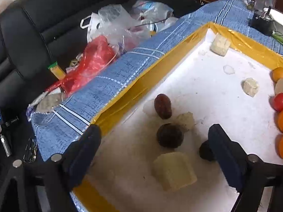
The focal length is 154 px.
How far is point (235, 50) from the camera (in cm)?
25.9
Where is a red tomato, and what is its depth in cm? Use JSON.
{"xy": [281, 101], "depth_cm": 16.4}
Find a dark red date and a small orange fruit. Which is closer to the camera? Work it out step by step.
Dark red date: at (163, 106), depth ≈ 16.6 cm
Small orange fruit: at (279, 73), depth ≈ 20.1 cm
Comparison: 16.6 < 20.1
Answer: dark red date
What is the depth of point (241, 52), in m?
0.254
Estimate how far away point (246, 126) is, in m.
0.165
